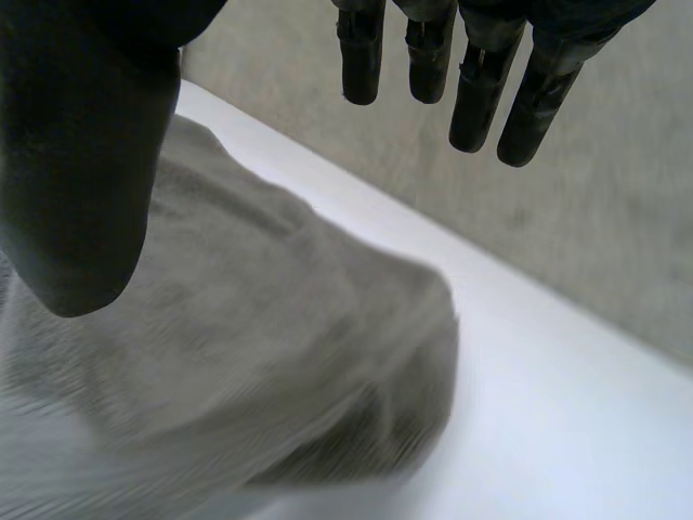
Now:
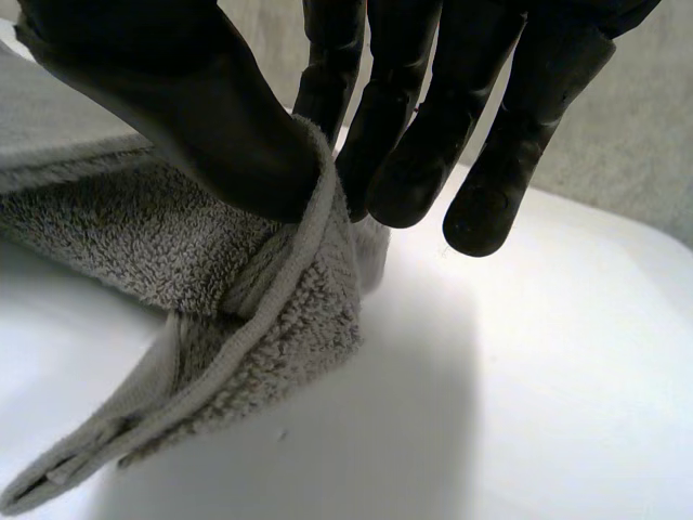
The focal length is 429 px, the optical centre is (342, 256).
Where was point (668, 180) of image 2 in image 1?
out of view
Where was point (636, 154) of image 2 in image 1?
out of view
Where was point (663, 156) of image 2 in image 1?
out of view
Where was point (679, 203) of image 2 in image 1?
out of view
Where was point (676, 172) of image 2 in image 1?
out of view
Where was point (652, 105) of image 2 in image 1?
out of view
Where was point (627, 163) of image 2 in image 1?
out of view
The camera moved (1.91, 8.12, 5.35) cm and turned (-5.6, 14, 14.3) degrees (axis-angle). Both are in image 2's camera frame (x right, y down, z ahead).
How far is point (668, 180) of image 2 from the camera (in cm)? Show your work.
Match in image 1: out of view, so can't triangulate
Depth ~ 56.3 cm
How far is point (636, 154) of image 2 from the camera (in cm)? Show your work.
Match in image 1: out of view, so can't triangulate
Depth ~ 56.0 cm
